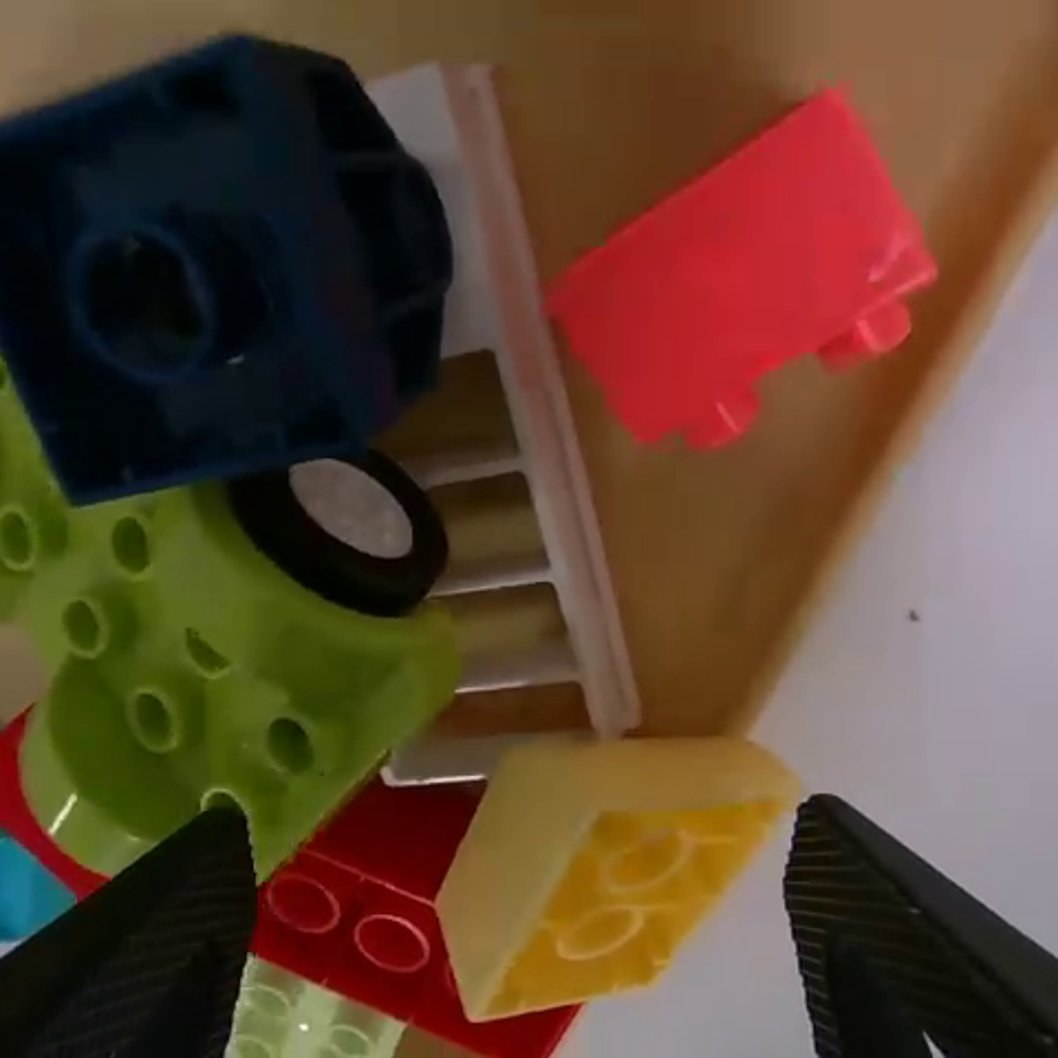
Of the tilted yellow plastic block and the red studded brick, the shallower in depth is the tilted yellow plastic block.
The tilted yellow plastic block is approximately 5 centimetres in width.
